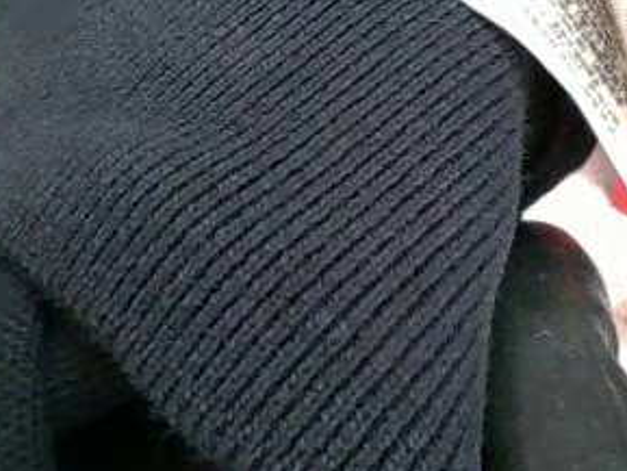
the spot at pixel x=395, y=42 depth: 7.1 centimetres
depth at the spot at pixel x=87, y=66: 8.0 centimetres
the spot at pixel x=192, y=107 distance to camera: 7.1 centimetres
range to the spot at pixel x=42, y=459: 7.4 centimetres
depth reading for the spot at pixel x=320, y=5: 7.3 centimetres
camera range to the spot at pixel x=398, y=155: 6.6 centimetres
